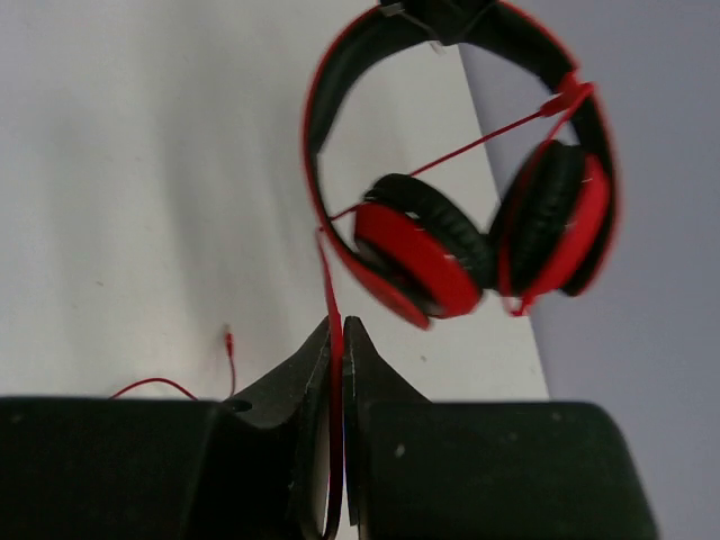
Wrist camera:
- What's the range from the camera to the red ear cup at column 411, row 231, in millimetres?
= 216
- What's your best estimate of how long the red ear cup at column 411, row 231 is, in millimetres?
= 79
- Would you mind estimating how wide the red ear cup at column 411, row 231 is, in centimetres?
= 4.8
